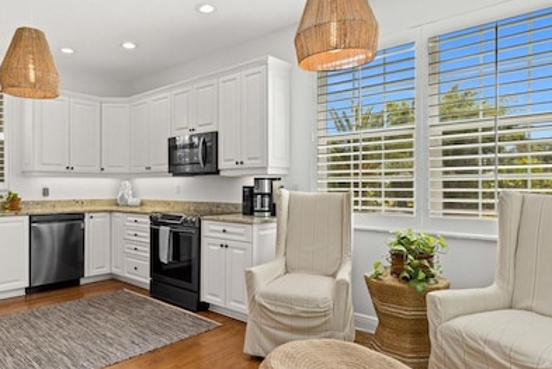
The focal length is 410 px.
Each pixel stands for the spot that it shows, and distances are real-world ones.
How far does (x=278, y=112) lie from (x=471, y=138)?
1.60 m

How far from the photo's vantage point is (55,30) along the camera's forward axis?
390 cm

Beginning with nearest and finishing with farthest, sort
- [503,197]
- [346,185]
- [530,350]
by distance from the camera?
[530,350], [503,197], [346,185]

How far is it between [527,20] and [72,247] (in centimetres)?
467

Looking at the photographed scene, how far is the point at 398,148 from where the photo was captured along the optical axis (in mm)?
3433

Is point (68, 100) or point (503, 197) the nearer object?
point (503, 197)

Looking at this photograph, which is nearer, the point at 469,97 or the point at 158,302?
the point at 469,97

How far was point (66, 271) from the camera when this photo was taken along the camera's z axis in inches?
177

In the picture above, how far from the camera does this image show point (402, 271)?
2776 millimetres

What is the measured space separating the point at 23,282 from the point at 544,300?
14.9 feet

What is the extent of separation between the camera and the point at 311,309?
2.71m

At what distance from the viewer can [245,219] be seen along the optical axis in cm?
368

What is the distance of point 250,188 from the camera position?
4171mm

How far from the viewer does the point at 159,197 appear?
212 inches

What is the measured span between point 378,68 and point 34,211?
409 cm

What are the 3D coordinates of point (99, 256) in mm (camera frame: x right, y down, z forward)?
(-2200, 890, 4824)

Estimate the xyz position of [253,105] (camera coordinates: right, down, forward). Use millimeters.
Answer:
(-231, -739, 3902)

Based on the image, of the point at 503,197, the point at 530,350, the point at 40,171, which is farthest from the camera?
the point at 40,171

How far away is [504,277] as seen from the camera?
8.34 feet

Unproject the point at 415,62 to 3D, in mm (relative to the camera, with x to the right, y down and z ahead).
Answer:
(1040, -935, 3365)

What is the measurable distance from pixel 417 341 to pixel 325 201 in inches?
46.1

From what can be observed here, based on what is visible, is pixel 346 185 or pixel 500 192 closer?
pixel 500 192

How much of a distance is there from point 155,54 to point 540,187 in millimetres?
3965
